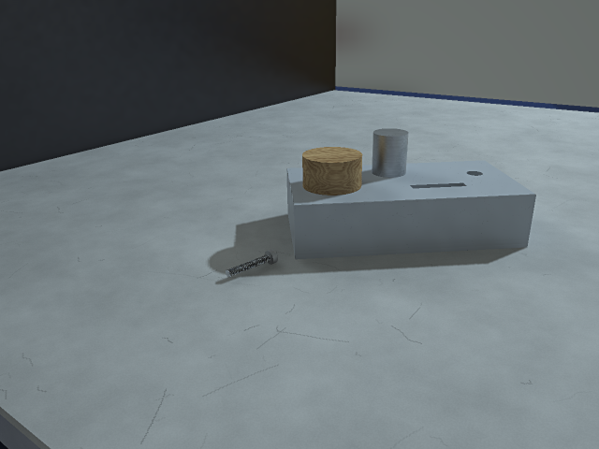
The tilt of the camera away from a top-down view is 67 deg.
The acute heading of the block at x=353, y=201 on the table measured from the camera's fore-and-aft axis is 86 deg.
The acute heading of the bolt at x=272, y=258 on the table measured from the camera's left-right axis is 41 deg.
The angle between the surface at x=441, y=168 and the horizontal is 0 deg.
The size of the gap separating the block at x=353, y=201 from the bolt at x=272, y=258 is 1.5 cm.
